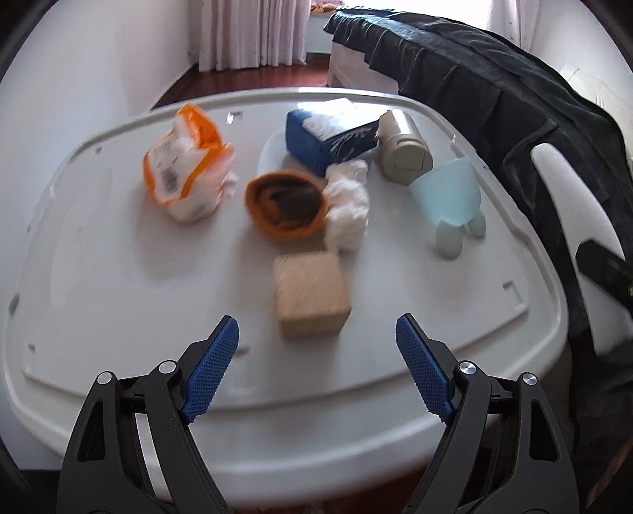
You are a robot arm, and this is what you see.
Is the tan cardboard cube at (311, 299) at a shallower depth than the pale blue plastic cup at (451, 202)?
yes
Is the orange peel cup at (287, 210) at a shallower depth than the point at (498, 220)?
yes
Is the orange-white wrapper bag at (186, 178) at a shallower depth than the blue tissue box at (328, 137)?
yes
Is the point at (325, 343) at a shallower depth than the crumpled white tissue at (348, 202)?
yes
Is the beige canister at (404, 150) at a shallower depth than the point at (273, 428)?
no
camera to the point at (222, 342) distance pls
Approximately 9.5 cm.
